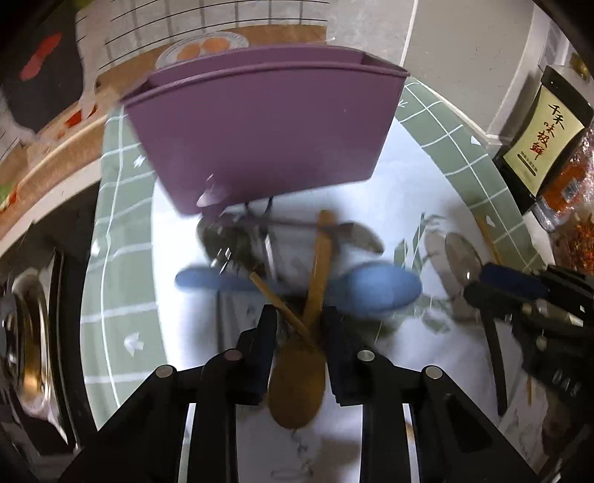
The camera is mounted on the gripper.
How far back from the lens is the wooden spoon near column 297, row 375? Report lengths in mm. 109 millimetres
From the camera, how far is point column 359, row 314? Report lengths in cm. 13.1 centimetres
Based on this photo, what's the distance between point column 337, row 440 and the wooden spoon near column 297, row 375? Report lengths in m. 0.053 metres
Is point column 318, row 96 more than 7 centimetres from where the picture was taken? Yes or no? yes
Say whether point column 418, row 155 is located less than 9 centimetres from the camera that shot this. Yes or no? no
